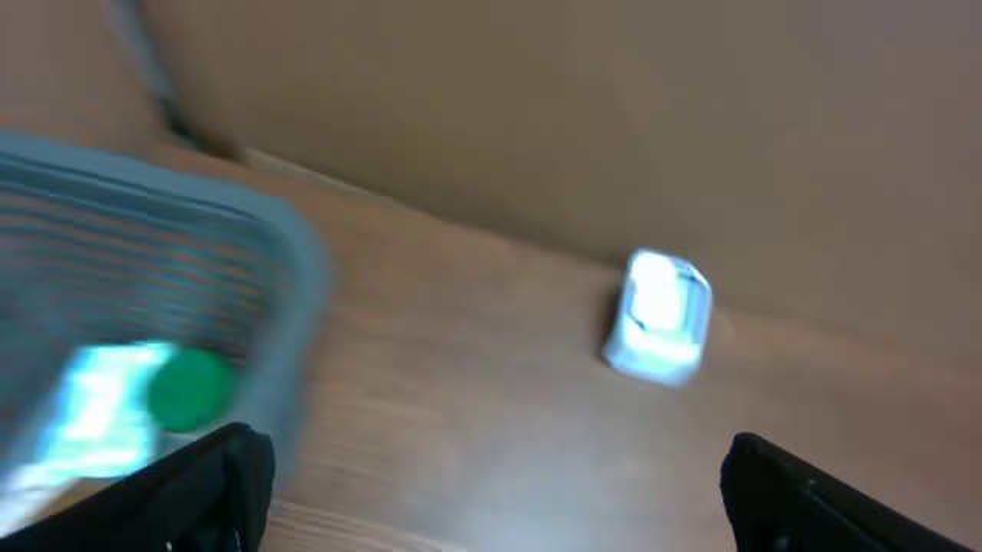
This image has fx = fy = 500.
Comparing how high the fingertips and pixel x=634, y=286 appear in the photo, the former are lower.
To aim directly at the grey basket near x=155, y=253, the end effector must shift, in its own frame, down.
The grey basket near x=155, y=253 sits 35.8 cm from the camera.
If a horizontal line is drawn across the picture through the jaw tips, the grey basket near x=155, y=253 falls above it.
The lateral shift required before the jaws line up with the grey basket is 24.4 cm to the left.
